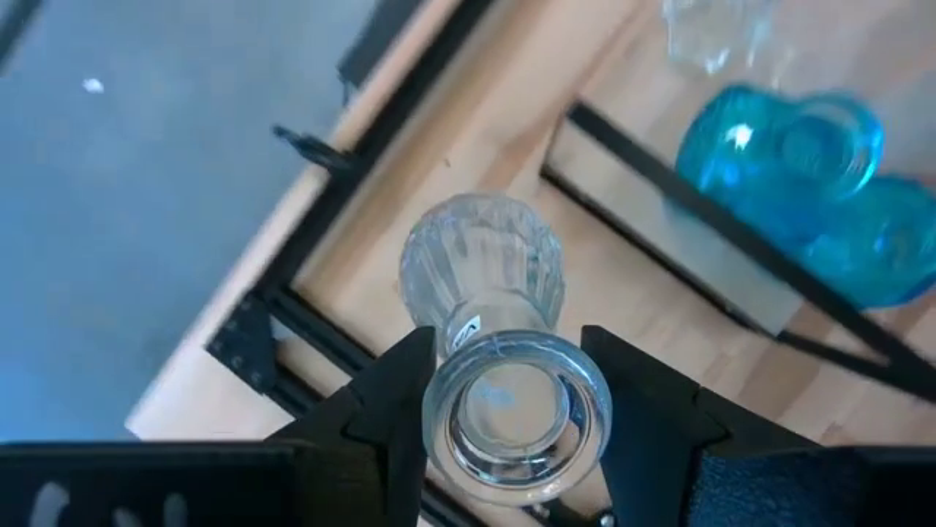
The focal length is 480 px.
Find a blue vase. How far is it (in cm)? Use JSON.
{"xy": [778, 155], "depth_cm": 20.9}
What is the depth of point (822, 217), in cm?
23.6
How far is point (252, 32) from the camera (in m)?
1.261
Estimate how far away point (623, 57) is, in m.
0.361
